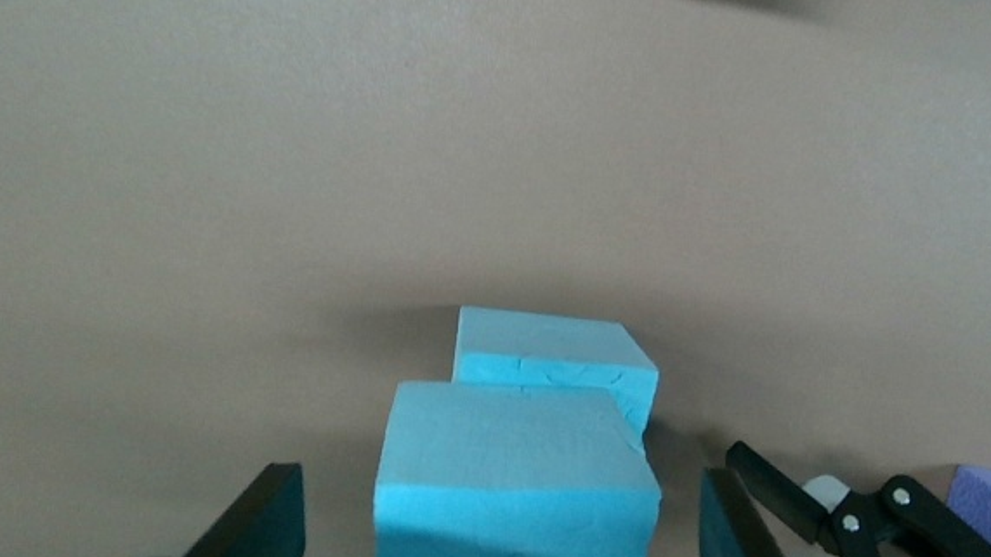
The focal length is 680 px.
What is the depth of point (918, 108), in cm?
26.2
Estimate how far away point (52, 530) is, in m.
0.248
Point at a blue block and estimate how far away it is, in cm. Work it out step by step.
Location: (504, 346)
Edges: (459, 329), (655, 387)
Apparent size = √((655 − 459)² + (387 − 329)²) = 204 px
Actual size ≈ 6.3 cm
Distance from the camera = focal length × actual size ÷ apparent size = 680 × 6.3 ÷ 204 = 21.0 cm
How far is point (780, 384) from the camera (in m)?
0.270
